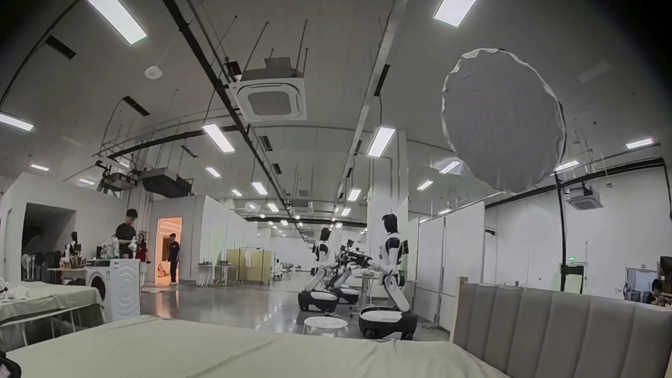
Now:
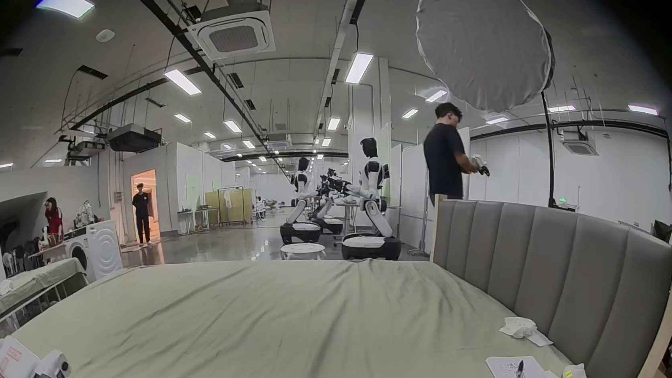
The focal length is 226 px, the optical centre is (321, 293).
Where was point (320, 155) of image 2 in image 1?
[338, 223]
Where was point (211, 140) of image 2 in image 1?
[237, 197]
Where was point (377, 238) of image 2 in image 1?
[395, 313]
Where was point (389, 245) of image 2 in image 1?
[406, 320]
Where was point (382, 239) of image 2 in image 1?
[399, 313]
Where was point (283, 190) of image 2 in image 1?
[300, 254]
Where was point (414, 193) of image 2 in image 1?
[430, 266]
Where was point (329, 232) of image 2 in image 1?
[345, 302]
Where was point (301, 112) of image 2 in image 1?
[324, 180]
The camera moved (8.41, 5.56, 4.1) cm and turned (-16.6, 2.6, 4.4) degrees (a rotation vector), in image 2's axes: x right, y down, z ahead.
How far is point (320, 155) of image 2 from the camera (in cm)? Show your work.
In image 1: (338, 223)
Lens distortion: too large to triangulate
Depth ~ 709.6 cm
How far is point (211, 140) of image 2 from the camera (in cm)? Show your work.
In image 1: (237, 197)
Lens distortion: too large to triangulate
Depth ~ 662.9 cm
